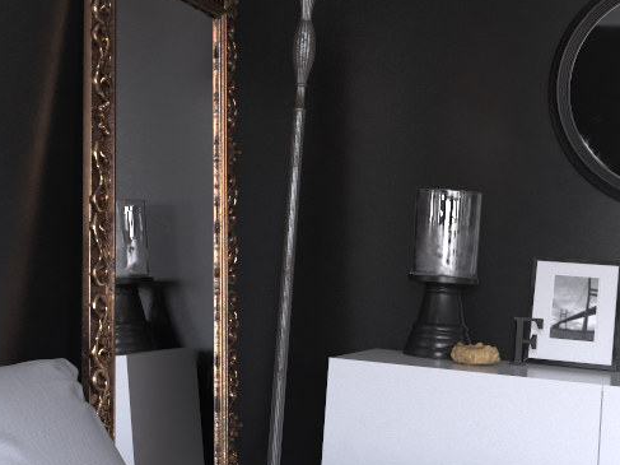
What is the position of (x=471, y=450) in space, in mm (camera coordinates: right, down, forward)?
(532, 715, 3717)

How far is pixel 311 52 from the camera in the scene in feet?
10.2

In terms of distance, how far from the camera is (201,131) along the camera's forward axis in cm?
390

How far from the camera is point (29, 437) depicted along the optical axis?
6.29ft

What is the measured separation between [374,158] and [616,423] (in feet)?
4.99

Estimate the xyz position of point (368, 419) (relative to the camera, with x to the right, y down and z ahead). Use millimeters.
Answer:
(200, 633, 3841)

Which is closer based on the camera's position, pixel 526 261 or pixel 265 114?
pixel 526 261

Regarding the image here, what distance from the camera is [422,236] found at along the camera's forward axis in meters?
4.19

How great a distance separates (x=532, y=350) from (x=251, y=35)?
1633 mm

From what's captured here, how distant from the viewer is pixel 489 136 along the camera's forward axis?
4401mm

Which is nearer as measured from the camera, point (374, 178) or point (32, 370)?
point (32, 370)

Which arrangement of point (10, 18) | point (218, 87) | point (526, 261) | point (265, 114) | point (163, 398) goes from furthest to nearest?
point (265, 114), point (526, 261), point (218, 87), point (163, 398), point (10, 18)

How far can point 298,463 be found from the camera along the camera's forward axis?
182 inches

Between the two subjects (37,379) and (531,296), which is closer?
(37,379)

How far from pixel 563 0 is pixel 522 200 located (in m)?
0.79

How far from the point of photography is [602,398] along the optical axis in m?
3.58

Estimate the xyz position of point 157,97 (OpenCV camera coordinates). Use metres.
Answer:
(-0.48, -0.43, 3.60)

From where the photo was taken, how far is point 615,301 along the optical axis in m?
4.16

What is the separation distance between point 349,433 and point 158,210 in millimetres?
1009

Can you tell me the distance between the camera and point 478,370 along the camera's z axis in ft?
12.5

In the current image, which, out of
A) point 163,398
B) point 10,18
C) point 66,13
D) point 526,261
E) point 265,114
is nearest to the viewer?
point 10,18

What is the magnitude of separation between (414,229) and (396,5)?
96cm

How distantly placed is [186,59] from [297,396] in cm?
154
